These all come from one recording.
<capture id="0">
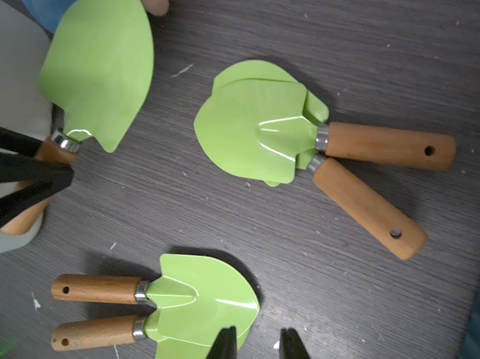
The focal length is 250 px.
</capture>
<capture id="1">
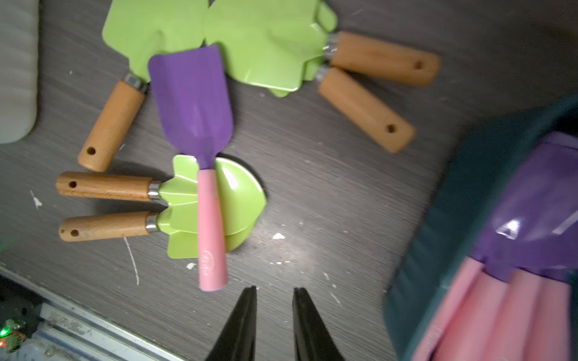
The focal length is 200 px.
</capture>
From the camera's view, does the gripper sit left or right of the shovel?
right
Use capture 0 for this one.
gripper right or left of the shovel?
right
